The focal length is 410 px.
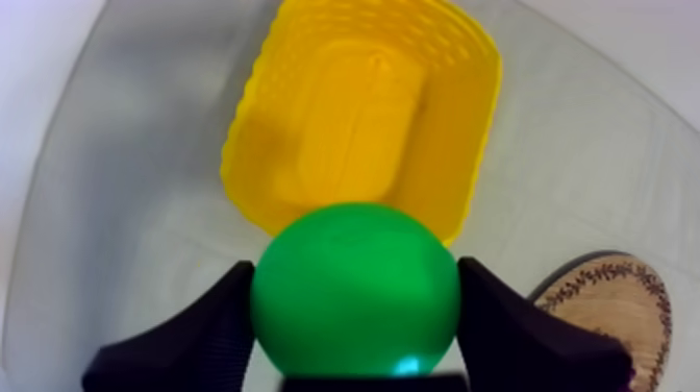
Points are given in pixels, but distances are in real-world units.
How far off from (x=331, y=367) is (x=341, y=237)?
0.124 feet

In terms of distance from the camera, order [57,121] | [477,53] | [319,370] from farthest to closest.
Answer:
1. [57,121]
2. [477,53]
3. [319,370]

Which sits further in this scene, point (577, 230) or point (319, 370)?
point (577, 230)

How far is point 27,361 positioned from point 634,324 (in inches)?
32.15

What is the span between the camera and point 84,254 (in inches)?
14.90

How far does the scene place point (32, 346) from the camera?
0.365 meters

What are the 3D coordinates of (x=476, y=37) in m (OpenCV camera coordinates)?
(0.109, -0.139, 0.314)

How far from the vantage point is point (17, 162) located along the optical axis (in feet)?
1.166

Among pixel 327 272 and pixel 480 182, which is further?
pixel 480 182

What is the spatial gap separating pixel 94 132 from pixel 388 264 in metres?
0.412

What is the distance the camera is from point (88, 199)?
380 millimetres

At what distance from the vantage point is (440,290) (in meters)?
0.115

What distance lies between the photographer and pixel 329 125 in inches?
15.68

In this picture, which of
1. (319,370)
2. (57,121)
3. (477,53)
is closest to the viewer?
(319,370)

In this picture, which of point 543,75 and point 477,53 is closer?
point 477,53

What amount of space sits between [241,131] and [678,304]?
63.6 cm

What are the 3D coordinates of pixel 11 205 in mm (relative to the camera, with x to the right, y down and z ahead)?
(-409, 9, 360)

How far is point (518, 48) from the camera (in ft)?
1.408

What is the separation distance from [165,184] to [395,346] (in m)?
0.354

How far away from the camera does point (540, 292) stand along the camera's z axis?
1.401ft

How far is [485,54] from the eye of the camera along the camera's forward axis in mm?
316

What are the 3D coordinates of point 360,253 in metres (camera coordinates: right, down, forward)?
(0.003, 0.015, 0.112)

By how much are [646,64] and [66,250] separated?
78.8 cm
